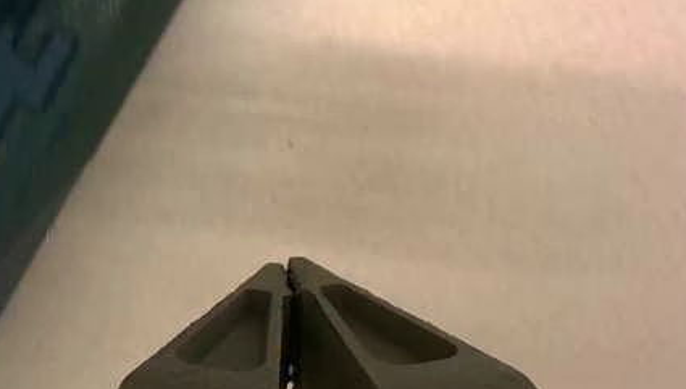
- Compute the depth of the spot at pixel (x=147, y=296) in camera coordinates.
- approximately 24.3 centimeters
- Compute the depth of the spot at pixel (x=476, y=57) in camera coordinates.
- approximately 21.9 centimeters
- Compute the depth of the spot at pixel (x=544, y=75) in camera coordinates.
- approximately 22.2 centimeters
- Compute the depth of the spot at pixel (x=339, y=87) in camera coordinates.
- approximately 22.0 centimeters
